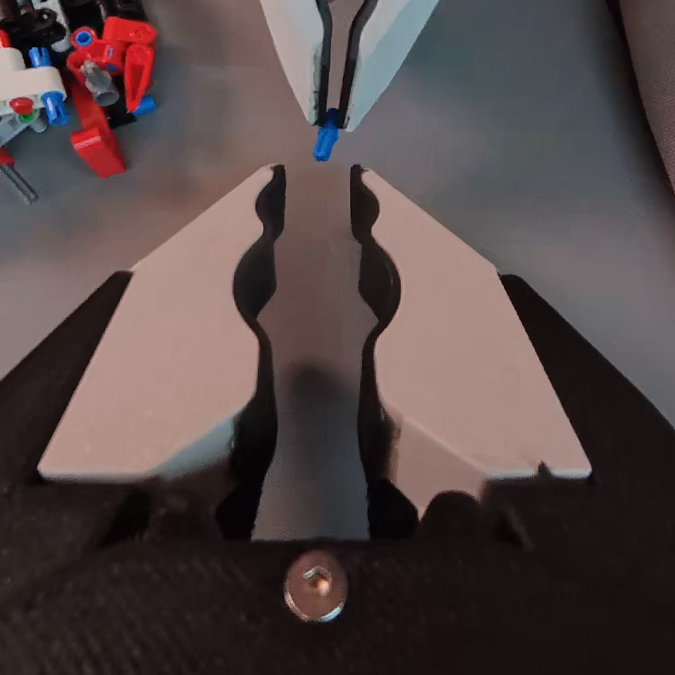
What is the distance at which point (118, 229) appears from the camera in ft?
0.531

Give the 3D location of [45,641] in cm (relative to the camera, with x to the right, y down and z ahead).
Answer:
(-2.6, 2.5, 5.2)

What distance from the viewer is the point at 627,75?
0.575 ft

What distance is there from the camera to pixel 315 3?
0.107 m

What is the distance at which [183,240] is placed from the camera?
100 mm

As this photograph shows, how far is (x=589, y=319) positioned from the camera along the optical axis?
166 millimetres

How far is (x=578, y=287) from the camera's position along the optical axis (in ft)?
0.549

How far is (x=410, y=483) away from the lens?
0.078 metres

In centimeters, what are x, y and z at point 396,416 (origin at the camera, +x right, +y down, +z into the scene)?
(0.8, 0.9, 7.5)

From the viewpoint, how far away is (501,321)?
0.088 meters

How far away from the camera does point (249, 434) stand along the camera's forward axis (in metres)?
0.075

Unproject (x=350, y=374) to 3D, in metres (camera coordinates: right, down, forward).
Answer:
(0.003, 0.008, 0.162)
